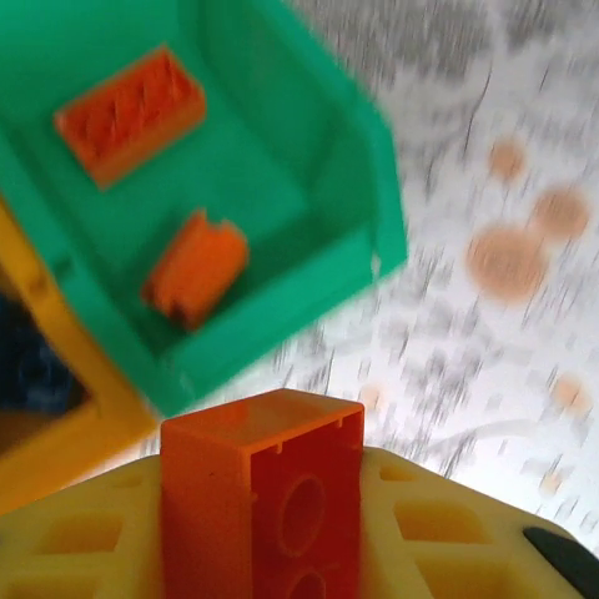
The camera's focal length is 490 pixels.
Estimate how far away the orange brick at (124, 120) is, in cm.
22.7
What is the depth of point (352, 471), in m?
0.08
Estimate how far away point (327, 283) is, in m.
0.19
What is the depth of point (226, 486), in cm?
6.8
